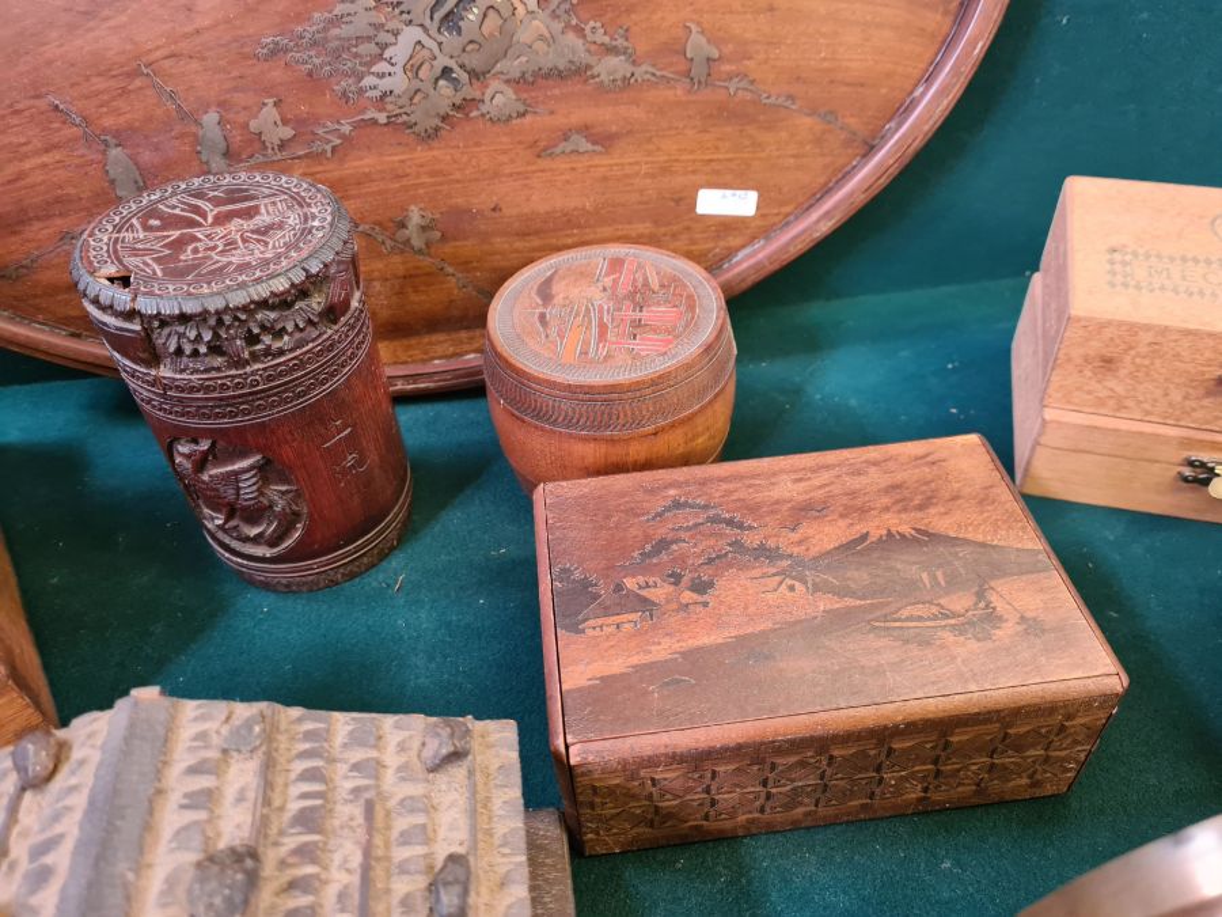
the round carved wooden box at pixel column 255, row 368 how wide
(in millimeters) Approximately 77 mm
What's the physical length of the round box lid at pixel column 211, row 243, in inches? Approximately 3.4 in
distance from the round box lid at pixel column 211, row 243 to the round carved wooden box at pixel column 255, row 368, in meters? Approximately 0.043 m
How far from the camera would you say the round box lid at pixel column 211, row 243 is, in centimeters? Approximately 39.4 cm
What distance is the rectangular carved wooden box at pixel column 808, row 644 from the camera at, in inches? Approximately 14.5 in
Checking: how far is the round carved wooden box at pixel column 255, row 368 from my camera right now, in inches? Approximately 15.3 in
